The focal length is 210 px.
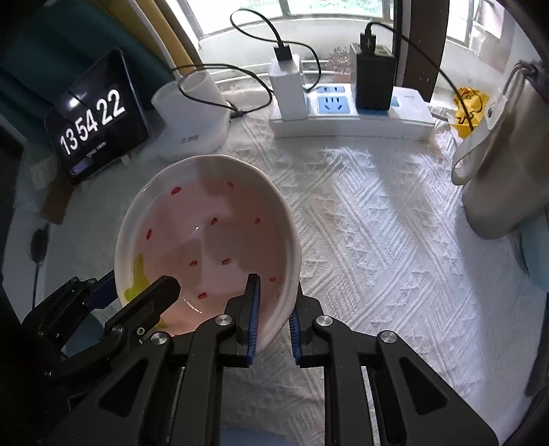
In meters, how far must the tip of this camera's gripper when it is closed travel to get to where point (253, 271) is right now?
0.019

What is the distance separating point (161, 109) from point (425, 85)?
411mm

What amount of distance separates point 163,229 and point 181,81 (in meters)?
0.197

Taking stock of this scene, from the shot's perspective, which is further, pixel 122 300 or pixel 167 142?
pixel 167 142

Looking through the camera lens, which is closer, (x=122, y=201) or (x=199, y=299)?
(x=199, y=299)

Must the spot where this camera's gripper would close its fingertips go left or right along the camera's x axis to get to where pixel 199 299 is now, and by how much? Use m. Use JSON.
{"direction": "left", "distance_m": 0.055}

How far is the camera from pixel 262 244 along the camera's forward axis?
14.0 centimetres

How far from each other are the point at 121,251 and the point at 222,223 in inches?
3.01

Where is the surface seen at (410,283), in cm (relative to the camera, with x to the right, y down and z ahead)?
(11.2, 4.8, 13.9)

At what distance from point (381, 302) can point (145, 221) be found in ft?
0.606

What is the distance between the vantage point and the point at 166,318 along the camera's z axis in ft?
0.396

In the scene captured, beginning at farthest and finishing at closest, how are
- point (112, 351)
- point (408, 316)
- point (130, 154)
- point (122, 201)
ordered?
point (130, 154) → point (122, 201) → point (408, 316) → point (112, 351)

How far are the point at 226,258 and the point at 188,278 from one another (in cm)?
3.5

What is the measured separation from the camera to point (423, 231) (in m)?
0.150

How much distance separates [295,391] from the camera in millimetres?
129

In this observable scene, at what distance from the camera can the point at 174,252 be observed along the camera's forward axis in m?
0.148

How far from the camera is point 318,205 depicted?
18.3cm

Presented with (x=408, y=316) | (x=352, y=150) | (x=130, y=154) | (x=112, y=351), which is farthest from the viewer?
(x=130, y=154)

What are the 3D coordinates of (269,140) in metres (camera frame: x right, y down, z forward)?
(-0.002, -0.094, 0.224)

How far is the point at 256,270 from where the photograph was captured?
141 millimetres

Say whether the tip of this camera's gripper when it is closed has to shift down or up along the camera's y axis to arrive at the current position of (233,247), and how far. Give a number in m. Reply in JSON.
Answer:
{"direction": "up", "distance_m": 0.020}

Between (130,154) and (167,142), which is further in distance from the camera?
(130,154)

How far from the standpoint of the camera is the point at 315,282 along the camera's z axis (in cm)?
16.0

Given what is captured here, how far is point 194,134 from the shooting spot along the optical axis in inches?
9.59

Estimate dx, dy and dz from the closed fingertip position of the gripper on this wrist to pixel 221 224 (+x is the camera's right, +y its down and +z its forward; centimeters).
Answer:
(-3.8, -3.6, 2.4)

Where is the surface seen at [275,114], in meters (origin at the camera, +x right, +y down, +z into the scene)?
(0.004, -0.118, 0.206)

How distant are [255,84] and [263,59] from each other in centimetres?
147.6
